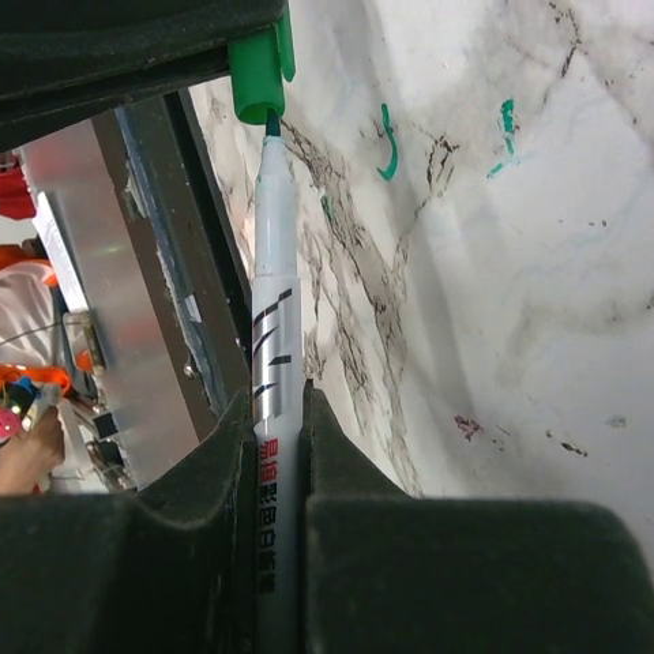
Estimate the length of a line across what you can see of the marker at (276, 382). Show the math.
Real size ≈ 1.0 cm
Opposite edges: (252, 382), (303, 382)
Size in the image = 303 − 252 = 51 px
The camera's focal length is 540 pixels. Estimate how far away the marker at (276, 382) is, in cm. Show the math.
Distance = focal length × real size ÷ size in the image = 540 × 1.0 ÷ 51 = 10.6 cm
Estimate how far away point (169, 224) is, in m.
0.302
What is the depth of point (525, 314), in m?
0.117
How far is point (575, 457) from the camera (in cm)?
11.7
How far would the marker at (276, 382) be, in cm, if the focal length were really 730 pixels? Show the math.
Distance = focal length × real size ÷ size in the image = 730 × 1.0 ÷ 51 = 14.3 cm
